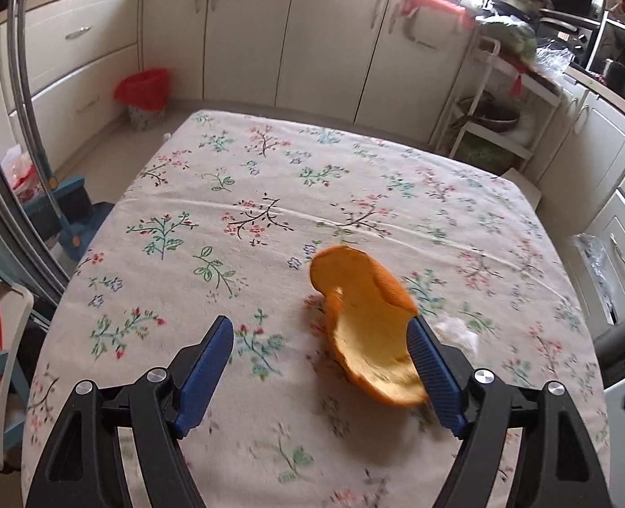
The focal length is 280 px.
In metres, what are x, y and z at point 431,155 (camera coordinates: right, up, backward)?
(0.162, 0.133, -0.336)

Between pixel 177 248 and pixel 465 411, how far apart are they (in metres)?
0.190

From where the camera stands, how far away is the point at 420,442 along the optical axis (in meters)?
0.126

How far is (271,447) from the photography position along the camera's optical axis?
4.60 inches

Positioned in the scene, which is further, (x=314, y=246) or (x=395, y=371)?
(x=314, y=246)

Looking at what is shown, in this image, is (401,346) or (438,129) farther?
(438,129)

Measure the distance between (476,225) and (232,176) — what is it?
253mm

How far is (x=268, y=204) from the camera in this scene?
0.223 metres

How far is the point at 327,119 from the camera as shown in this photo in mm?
1145

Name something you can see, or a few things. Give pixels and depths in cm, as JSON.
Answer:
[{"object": "flowered tablecloth", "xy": [239, 180], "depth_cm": 23.6}, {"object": "large curled orange peel", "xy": [367, 321], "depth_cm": 15.2}, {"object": "crumpled white tissue", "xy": [457, 333], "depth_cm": 15.9}, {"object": "red-lined waste bin", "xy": [145, 96], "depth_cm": 88.7}, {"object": "rack", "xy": [501, 141], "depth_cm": 82.2}]

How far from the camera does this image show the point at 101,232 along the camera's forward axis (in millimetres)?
173

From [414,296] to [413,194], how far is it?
126 mm

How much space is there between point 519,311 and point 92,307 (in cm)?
33.9

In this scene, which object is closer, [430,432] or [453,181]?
[430,432]

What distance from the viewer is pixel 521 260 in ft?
0.783

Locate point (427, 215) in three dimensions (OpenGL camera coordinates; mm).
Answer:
(113, 38, -254)

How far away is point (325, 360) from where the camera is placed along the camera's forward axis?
154mm

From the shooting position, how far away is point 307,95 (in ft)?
3.512
